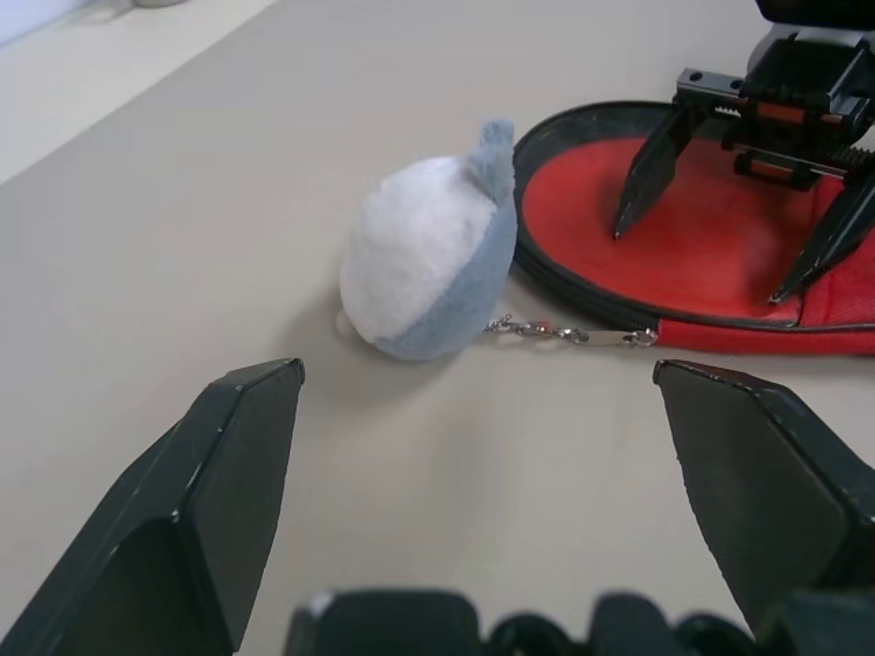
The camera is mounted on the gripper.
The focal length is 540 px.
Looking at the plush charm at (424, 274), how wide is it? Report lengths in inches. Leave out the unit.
2.3
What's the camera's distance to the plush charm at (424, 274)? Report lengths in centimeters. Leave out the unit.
19.4
